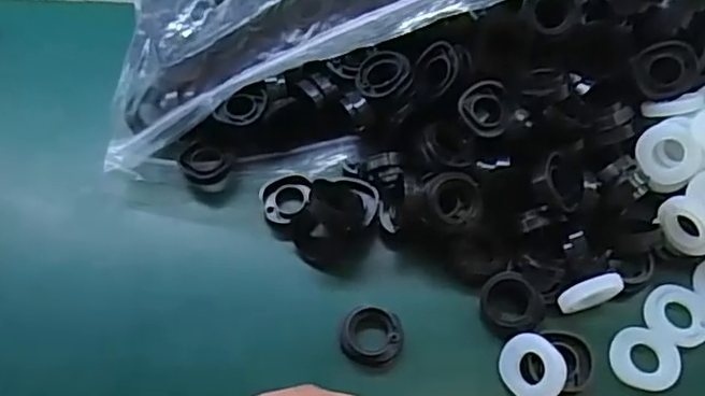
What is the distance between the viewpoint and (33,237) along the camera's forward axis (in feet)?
0.997

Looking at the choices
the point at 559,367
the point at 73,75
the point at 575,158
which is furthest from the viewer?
the point at 73,75

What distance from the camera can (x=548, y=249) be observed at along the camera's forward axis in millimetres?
280

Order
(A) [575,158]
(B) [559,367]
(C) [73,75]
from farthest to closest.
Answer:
(C) [73,75] > (A) [575,158] > (B) [559,367]

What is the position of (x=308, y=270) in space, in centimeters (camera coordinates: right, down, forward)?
(-2.0, 3.3, 29.5)

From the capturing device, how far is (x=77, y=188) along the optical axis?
31.9cm

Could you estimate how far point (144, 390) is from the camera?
0.900ft

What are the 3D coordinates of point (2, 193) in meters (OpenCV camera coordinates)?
(-0.168, -0.002, 0.315)

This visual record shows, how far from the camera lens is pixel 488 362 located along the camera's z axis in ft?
0.908

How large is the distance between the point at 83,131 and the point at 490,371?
23.1 cm

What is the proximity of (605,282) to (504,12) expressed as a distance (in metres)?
0.128

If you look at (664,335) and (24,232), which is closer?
(664,335)

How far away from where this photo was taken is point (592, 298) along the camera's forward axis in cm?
27.6

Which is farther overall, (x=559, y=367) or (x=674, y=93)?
(x=674, y=93)

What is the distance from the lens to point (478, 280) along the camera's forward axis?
0.286 metres

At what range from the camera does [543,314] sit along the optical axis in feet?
0.910

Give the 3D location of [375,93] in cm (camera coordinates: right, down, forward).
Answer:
(1.0, -4.7, 29.6)

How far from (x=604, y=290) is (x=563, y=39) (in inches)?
4.47

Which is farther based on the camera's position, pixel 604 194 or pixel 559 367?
pixel 604 194

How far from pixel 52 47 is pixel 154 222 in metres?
0.122

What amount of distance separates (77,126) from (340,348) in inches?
7.02

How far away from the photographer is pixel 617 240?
290 millimetres

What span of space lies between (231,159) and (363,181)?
0.224ft
